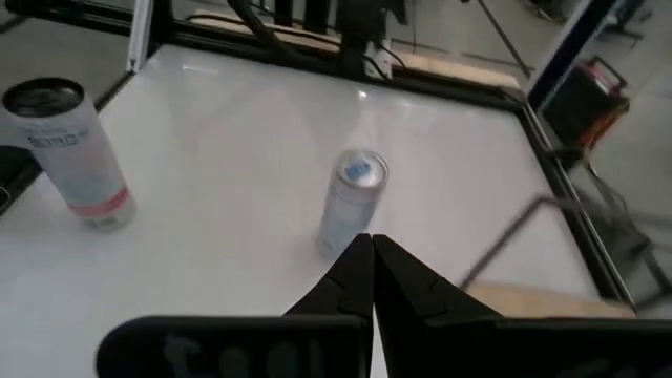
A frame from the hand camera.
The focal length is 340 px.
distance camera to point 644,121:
106.6 inches
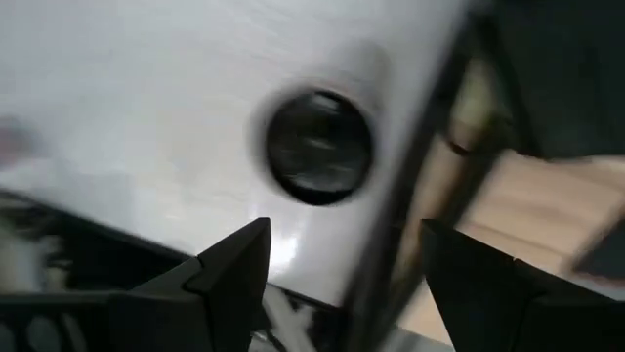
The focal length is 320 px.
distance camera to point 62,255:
18.6 inches
